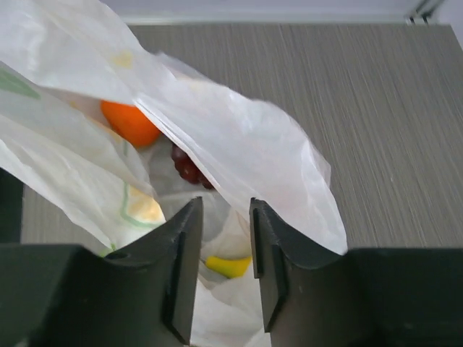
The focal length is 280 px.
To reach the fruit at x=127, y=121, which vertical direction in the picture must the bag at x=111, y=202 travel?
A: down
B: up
B
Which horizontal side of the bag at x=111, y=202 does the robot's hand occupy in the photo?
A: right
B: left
A
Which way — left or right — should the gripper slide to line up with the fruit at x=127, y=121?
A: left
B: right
A
